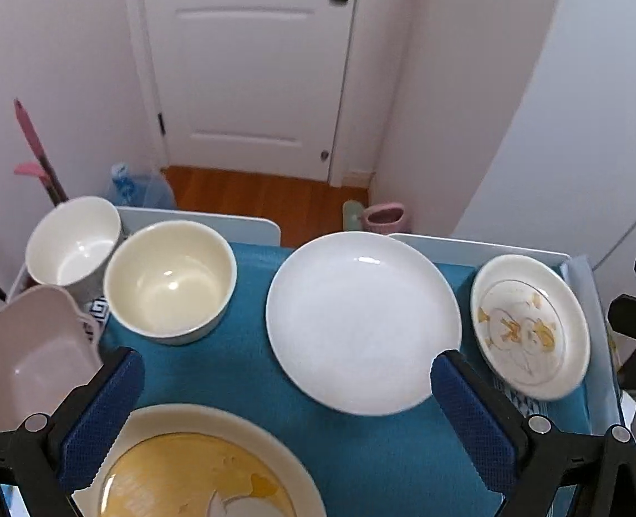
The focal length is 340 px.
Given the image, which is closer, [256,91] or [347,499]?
[347,499]

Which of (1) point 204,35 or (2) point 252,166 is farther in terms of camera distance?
(2) point 252,166

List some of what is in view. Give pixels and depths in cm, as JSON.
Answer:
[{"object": "white door", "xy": [245, 42], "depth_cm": 90.5}, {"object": "cream bowl", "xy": [170, 284], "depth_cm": 28.2}, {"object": "blue-clothed table", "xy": [378, 459], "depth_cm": 23.5}, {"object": "small duck plate", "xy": [530, 325], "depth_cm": 32.2}, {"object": "white bowl", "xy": [74, 243], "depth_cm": 27.4}, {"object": "plain white plate", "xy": [364, 323], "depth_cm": 29.7}]

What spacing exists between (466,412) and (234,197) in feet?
4.296

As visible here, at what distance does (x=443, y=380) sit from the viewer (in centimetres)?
9.9

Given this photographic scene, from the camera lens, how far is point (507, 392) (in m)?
0.275

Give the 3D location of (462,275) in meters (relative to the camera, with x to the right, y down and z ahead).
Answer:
(0.158, 0.018, 0.349)

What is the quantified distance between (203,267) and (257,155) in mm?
1095

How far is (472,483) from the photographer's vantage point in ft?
0.739

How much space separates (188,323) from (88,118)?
0.874 m

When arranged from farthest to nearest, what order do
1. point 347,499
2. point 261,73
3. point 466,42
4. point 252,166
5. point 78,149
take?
point 252,166 → point 261,73 → point 78,149 → point 466,42 → point 347,499

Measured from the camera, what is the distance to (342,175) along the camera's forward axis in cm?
134.6

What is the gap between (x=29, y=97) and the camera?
0.500 metres

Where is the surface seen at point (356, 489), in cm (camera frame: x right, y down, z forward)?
(3.4, 17.8, 21.9)

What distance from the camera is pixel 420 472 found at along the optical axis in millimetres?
230

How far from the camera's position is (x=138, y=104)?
40.35 inches

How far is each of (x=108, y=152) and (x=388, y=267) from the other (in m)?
1.023

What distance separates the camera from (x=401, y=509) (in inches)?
8.29
